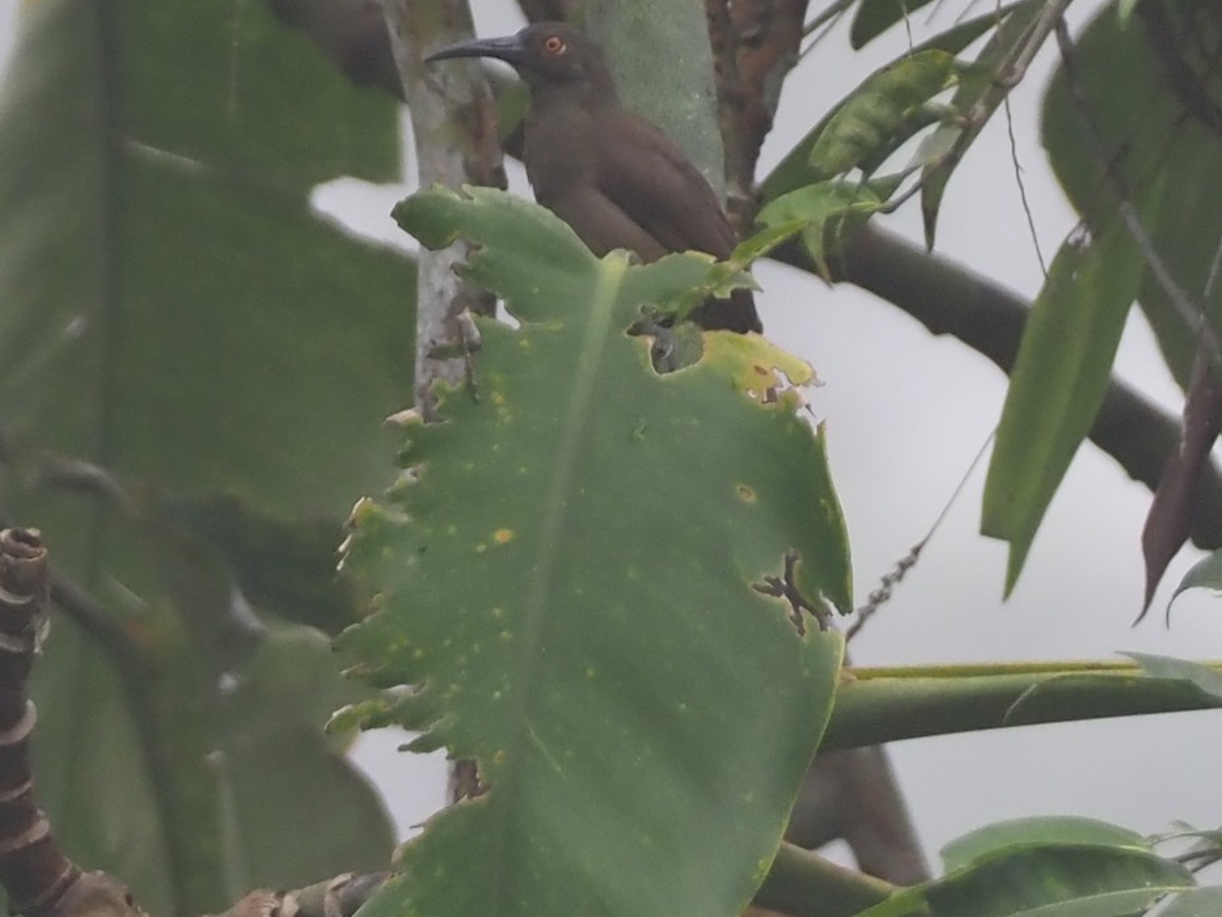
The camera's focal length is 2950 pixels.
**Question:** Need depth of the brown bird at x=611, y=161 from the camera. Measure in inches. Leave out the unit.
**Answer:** 40.4

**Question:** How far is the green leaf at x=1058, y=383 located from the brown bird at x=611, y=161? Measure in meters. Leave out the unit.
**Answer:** 0.172

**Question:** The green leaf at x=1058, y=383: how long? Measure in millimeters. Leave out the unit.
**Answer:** 131

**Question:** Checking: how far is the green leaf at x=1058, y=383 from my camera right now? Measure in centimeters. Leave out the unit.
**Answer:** 97.6

